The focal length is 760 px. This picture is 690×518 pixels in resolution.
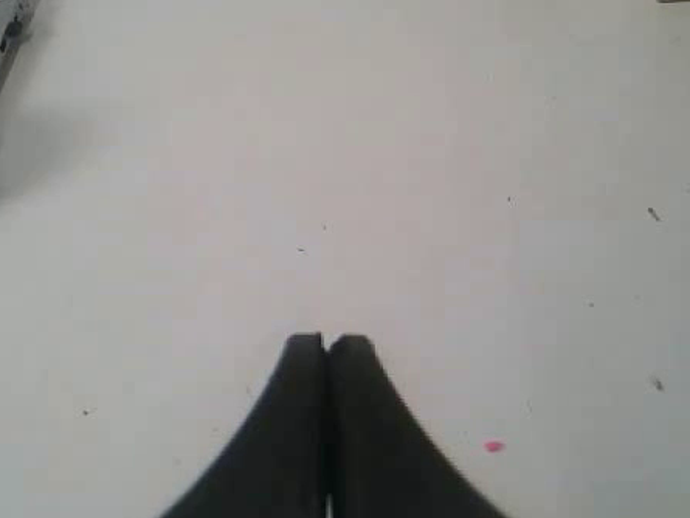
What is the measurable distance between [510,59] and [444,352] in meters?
0.16

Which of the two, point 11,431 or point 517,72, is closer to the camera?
point 11,431

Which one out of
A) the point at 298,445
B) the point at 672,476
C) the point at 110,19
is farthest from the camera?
the point at 110,19

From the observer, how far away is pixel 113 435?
0.24 metres

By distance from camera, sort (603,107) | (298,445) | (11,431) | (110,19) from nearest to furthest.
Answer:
(298,445) → (11,431) → (603,107) → (110,19)

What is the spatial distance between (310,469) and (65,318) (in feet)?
0.71

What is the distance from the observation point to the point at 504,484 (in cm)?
20.5

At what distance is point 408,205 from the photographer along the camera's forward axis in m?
0.28

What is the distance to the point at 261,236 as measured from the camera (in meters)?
0.28

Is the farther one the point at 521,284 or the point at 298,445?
the point at 521,284

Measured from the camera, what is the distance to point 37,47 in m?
0.44

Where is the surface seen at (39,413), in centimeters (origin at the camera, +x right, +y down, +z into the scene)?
(-9.8, 4.9, 24.9)

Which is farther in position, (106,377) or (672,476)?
(106,377)

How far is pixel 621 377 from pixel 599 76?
0.14 meters

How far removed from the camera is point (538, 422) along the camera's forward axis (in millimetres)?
214

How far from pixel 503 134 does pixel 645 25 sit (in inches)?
3.59

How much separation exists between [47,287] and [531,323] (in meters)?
0.18

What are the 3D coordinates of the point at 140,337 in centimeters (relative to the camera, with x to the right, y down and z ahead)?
(-7.0, 2.6, 26.2)

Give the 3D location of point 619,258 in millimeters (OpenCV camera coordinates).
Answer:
(86, -1, 247)

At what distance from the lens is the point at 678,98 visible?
0.962ft

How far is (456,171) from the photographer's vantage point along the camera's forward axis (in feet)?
0.95

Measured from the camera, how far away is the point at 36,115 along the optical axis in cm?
37.9
